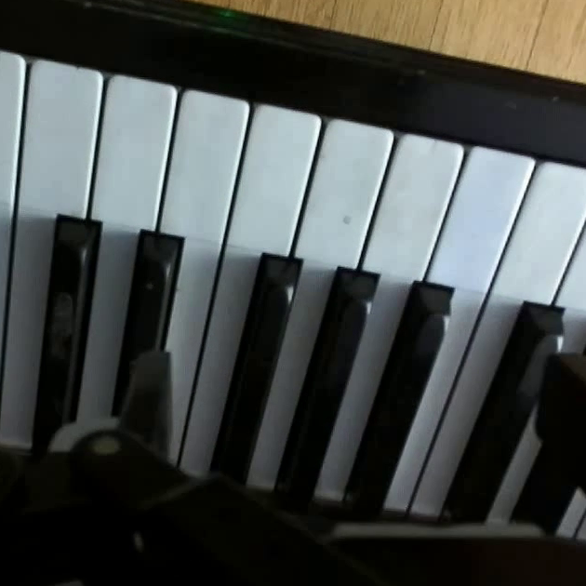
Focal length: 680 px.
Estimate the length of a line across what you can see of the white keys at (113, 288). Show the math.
Actual size ≈ 12.3 cm
Opposite edges: (95, 418), (143, 80)
Apparent size = √((143 − 95)² + (418 − 80)²) = 341 px
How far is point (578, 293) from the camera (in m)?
0.240
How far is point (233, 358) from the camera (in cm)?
25.0
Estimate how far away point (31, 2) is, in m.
0.220
